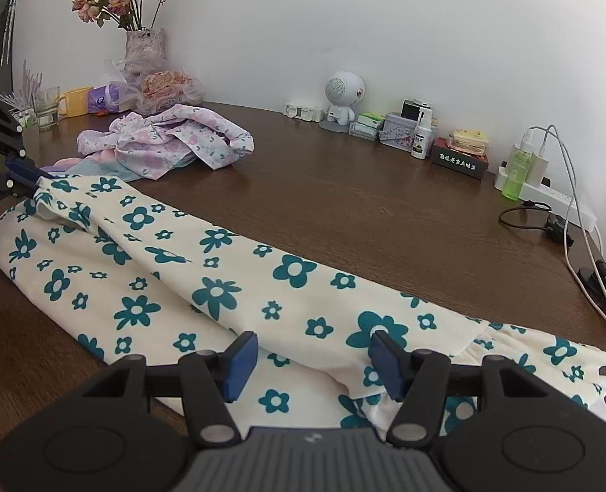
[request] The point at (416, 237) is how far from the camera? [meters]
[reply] 0.329 m
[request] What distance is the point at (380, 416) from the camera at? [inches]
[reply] 5.6 in
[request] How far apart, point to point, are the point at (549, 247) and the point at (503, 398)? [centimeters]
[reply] 41.5 cm
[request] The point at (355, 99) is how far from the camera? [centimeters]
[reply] 63.3 cm
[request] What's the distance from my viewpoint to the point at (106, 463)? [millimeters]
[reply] 41 mm
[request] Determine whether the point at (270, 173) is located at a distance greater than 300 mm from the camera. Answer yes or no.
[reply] yes
